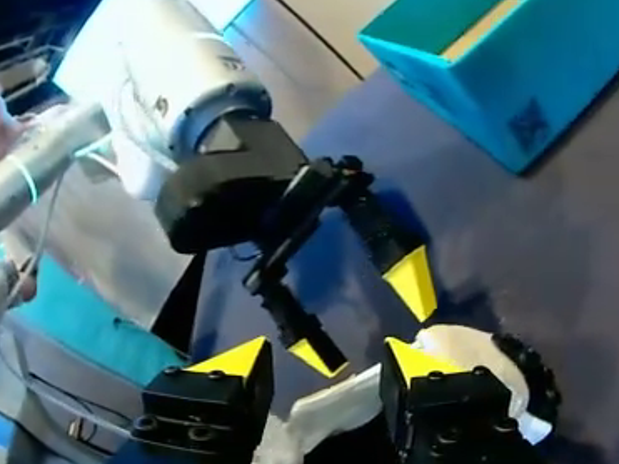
Do you think the surface at column 216, row 326 or the surface at column 396, row 186 is closer to the camera?
The surface at column 396, row 186
Do you think the surface at column 145, row 267 or the surface at column 139, row 64 is closer to the camera?
The surface at column 139, row 64
Do you think the surface at column 402, row 94 or the surface at column 291, row 431 is closer to the camera?
The surface at column 291, row 431
If I'm looking through this camera, how far away is the surface at column 464, row 139, in mm?
399 mm
Compute the norm of the vector from the surface at column 139, row 64 to the surface at column 291, row 431. Report lengths in mm.
315 mm
Kindly provide the distance between the surface at column 402, row 94 and the surface at column 145, row 267. Report lengths in mm.
786 mm
